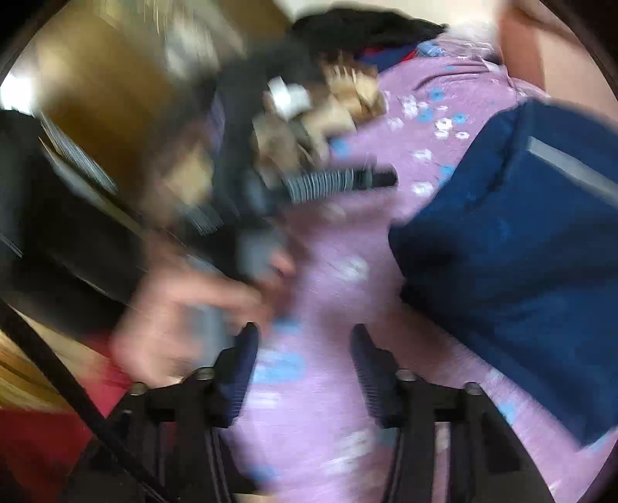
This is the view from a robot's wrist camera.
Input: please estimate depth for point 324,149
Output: 0.326 metres
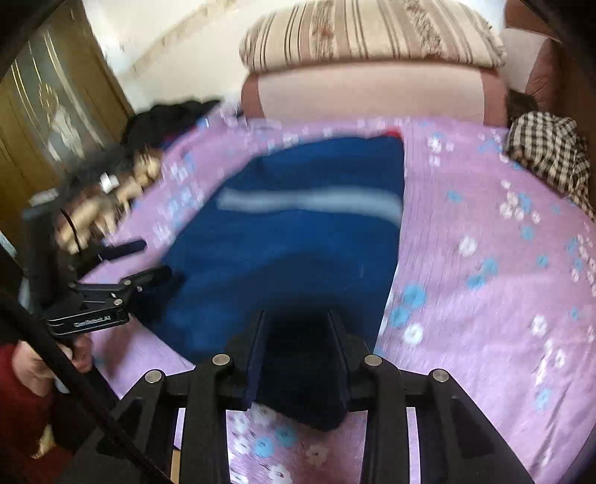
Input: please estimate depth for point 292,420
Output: 0.155 metres
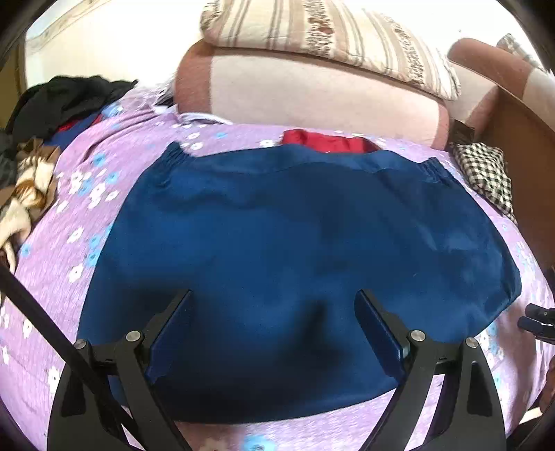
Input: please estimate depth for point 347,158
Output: 0.285 metres
